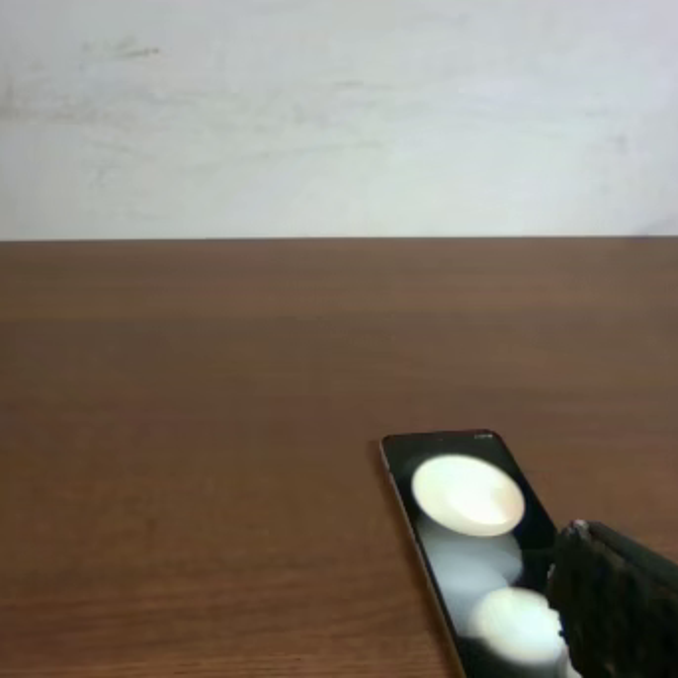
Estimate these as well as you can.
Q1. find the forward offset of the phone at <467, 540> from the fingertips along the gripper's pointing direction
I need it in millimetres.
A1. It's 156 mm.

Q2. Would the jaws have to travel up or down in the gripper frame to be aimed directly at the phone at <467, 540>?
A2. Shift down.

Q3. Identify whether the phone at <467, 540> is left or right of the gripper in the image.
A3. Right, that's it.

